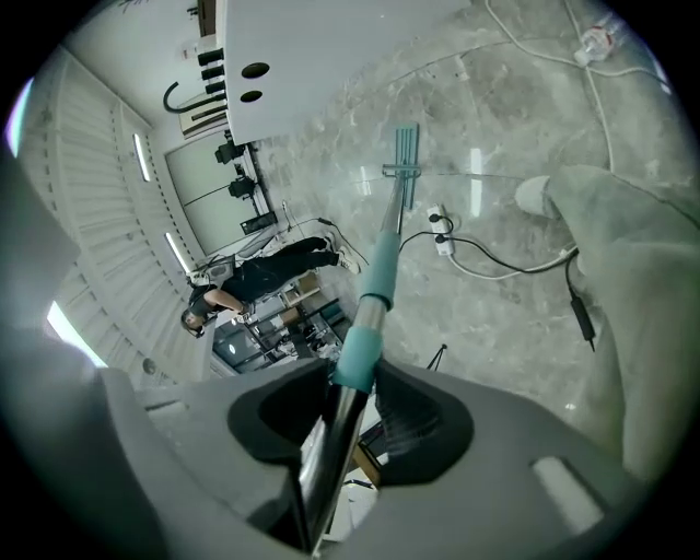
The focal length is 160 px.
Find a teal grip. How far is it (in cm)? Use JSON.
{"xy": [361, 354], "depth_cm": 10.3}
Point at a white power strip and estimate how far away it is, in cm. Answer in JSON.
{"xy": [441, 226], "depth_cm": 58.0}
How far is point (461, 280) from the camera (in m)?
0.645
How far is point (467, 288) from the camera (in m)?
0.629
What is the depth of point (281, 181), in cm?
245.5
